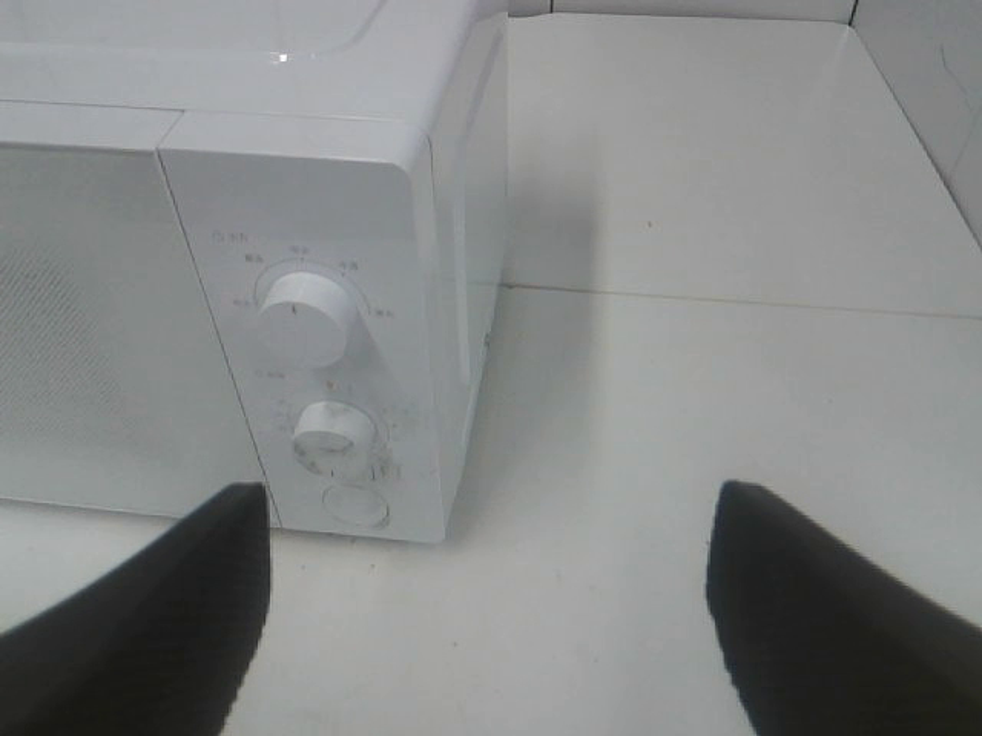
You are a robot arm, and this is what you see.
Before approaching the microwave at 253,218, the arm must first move 8.6 centimeters left and 1.1 centimeters up.
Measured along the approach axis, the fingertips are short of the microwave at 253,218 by 18.9 centimeters.
